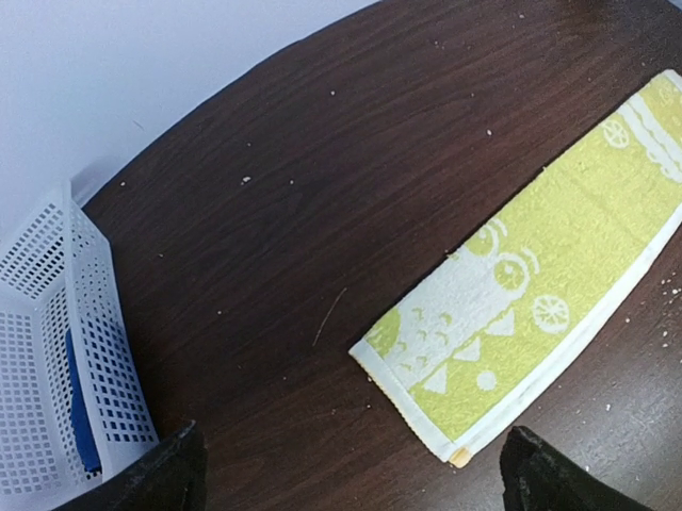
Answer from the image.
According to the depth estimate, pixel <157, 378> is 31.5 centimeters from the camera.
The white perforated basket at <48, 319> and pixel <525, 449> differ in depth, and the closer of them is pixel <525, 449>.
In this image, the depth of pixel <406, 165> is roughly 32.2 centimeters.
